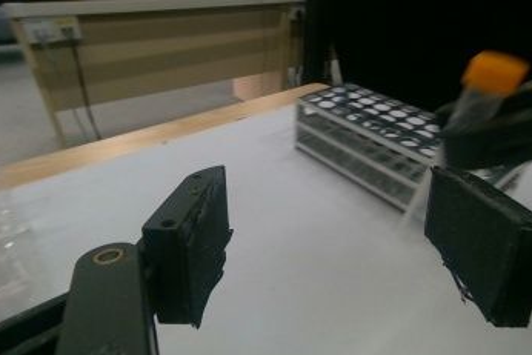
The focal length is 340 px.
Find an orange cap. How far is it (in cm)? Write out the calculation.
Pixel: (495, 71)
Edge pixels: (469, 64), (522, 80)
Size in pixels = √((522 - 469)² + (80 - 64)²) = 55 px
True size ≈ 2.2 cm
Distance from the camera = focal length · true size / size in pixels = 340 · 2.2 / 55 = 13.6 cm
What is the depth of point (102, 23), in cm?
127.8
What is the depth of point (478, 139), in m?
0.147
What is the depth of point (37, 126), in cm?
192.0
